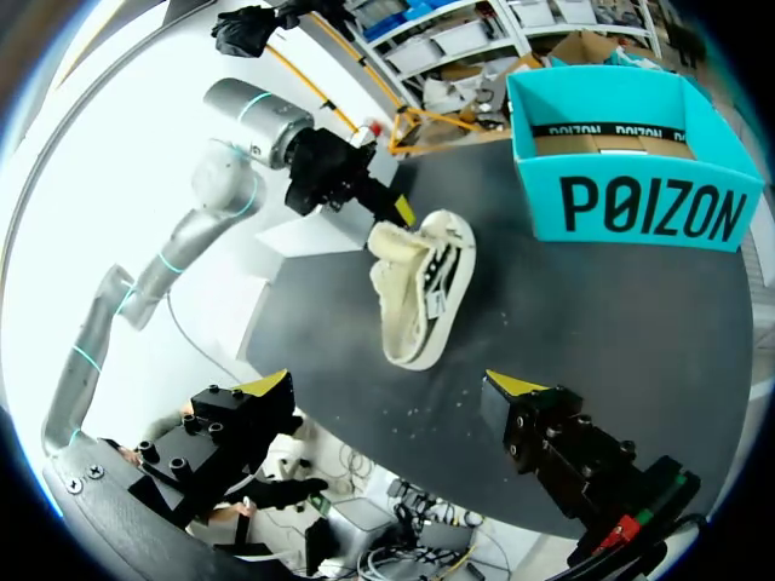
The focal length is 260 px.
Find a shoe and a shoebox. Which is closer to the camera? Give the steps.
Shoe: pixel (420, 275), depth: about 32.5 cm
Shoebox: pixel (590, 168), depth: about 18.3 cm
Comparison: 18.3 < 32.5
Closer to the camera: shoebox
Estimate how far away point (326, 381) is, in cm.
46.6
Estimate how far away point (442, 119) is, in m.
1.735
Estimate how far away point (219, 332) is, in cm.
137.9
